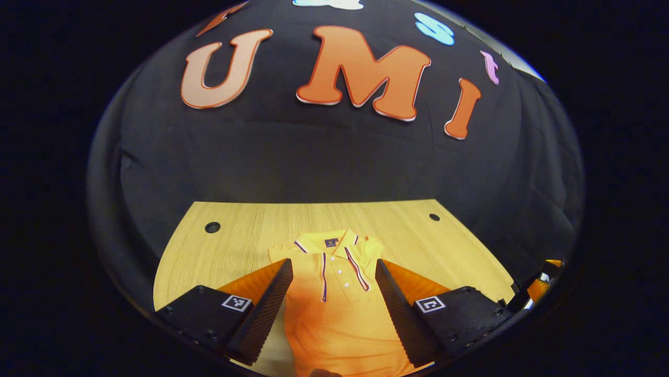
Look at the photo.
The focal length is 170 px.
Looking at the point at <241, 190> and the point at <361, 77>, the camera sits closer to the point at <361, 77>.
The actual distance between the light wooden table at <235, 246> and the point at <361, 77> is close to 25 inches.
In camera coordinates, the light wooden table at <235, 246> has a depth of 15 inches.
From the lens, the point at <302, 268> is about 14 inches away.
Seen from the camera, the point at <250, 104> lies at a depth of 14 inches.
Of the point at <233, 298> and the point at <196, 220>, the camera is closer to the point at <233, 298>.
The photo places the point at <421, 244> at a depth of 18 inches.
